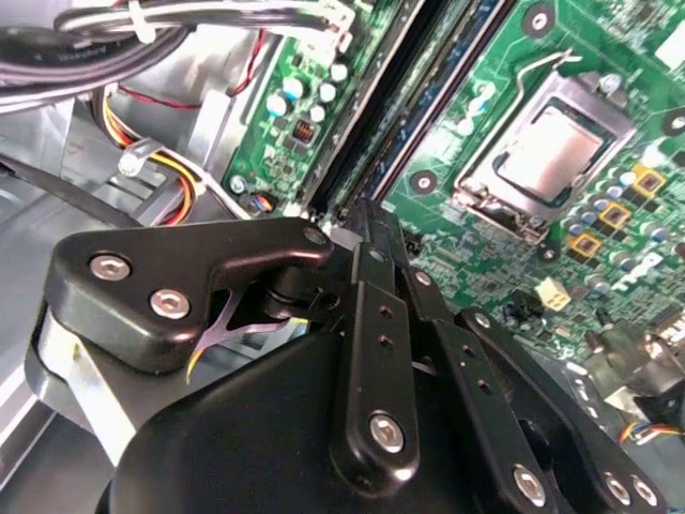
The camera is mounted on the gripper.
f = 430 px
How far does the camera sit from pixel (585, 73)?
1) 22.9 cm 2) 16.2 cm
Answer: 2
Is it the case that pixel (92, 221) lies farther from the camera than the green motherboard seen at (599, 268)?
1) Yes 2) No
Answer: 2
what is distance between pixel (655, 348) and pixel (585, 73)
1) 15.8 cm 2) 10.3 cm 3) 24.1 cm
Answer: 1
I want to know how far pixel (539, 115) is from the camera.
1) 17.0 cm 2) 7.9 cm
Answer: 1
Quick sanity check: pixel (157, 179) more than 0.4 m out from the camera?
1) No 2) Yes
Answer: 1
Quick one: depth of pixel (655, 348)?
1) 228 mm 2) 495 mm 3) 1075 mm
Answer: 1
